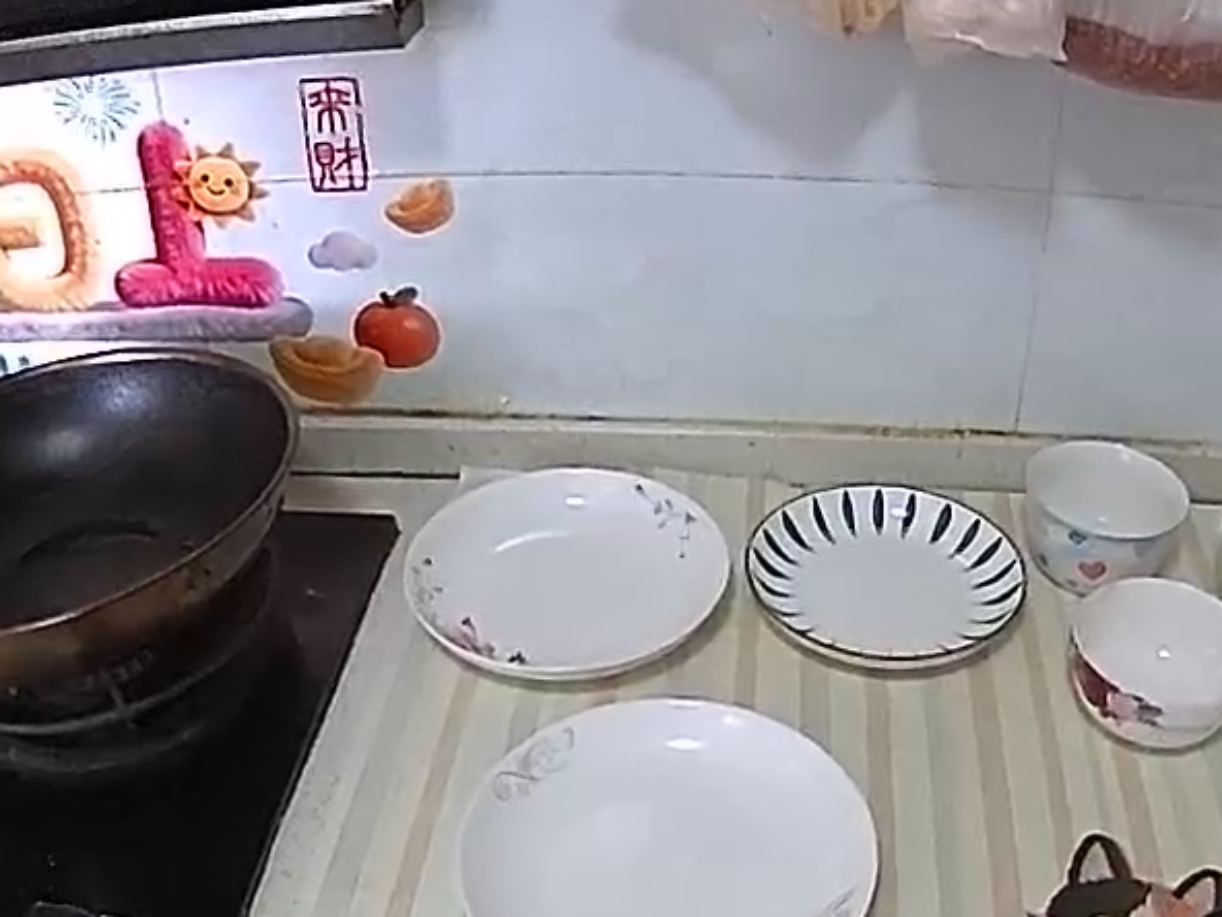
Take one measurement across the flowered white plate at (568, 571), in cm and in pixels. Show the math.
True size ~ 21.2 cm
Opposite edges: (403, 577), (731, 577)
Size in pixels = 731 - 403 = 328 px
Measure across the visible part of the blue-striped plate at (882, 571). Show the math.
True size ~ 18.4 cm
Opposite edges: (746, 579), (1026, 579)
Size in pixels = 1026 - 746 = 280 px
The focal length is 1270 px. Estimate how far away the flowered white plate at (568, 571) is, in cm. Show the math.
Distance from the camera = focal length * true size / size in pixels = 1270 * 21.2 / 328 = 82.1 cm
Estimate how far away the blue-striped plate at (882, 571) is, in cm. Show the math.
Distance from the camera = focal length * true size / size in pixels = 1270 * 18.4 / 280 = 83.5 cm
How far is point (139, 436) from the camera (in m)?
0.785
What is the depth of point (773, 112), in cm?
76.3
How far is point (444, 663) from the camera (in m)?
0.772
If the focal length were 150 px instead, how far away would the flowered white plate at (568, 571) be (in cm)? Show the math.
Distance from the camera = focal length * true size / size in pixels = 150 * 21.2 / 328 = 9.7 cm
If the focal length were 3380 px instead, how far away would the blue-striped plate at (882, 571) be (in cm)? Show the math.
Distance from the camera = focal length * true size / size in pixels = 3380 * 18.4 / 280 = 222.1 cm
